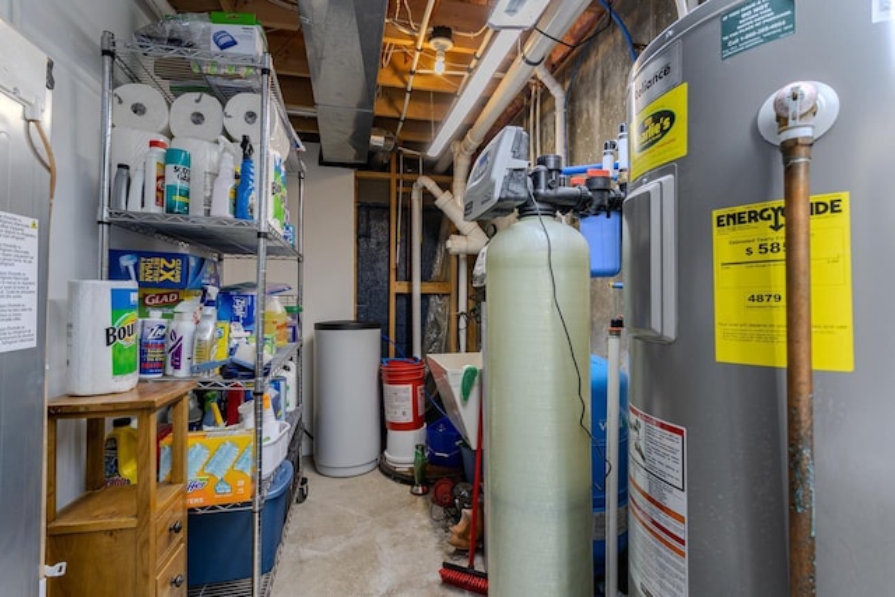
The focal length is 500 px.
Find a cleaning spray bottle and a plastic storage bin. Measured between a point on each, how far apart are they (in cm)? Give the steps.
Cleaning spray bottle: pixel (206, 333), depth: about 151.6 cm
Plastic storage bin: pixel (235, 536), depth: about 164.5 cm
Gap in the image plane: about 67.5 cm
Depth gap = 164.5 - 151.6 = 12.9 cm
Straight-line distance = sqrt(gap in the image plane^2 + depth gap^2) = sqrt(67.5^2 + 12.9^2) = 68.7 cm
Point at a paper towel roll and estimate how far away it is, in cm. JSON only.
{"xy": [102, 336], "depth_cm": 120.6}
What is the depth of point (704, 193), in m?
0.811
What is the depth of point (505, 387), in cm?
127.9
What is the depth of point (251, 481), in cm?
154.4
